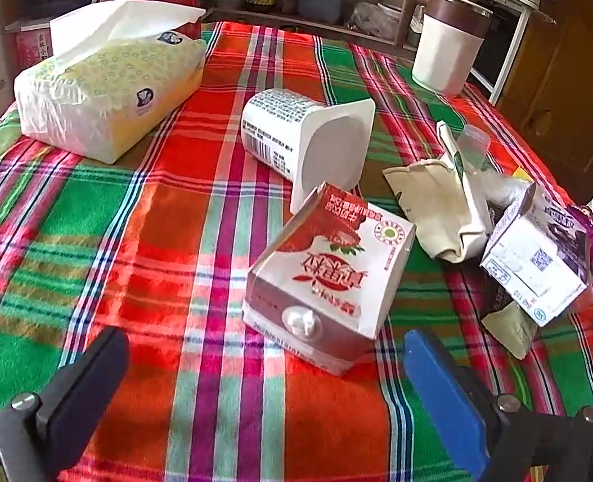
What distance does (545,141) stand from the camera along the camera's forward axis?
1153 millimetres

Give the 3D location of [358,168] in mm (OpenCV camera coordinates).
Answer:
(40, -46, 216)

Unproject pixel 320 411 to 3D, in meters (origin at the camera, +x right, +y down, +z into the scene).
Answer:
(0.010, 0.067, 0.124)

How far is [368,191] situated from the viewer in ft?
0.741

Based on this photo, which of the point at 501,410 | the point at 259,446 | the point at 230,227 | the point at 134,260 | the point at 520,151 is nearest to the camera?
the point at 501,410

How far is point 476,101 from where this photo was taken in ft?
1.377

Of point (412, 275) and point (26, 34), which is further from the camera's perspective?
point (26, 34)

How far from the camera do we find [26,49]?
0.824m

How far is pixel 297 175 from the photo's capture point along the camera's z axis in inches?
7.05

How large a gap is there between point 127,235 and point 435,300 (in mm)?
166

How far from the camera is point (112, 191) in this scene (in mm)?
184

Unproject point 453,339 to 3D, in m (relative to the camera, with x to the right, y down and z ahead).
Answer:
(0.081, 0.050, 0.159)

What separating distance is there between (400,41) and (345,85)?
17.7cm

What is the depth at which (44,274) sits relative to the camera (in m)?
0.136

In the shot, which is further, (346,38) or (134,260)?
(346,38)

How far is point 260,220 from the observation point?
190mm

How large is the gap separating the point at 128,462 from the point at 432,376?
107mm

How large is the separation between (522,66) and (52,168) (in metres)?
1.401

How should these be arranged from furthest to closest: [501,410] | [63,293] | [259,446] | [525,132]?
[525,132] > [63,293] > [259,446] > [501,410]

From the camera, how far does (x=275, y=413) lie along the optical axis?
0.397 feet

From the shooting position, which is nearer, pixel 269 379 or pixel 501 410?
pixel 501 410

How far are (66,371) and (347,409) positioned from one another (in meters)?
0.103

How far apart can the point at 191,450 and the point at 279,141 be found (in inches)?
6.15
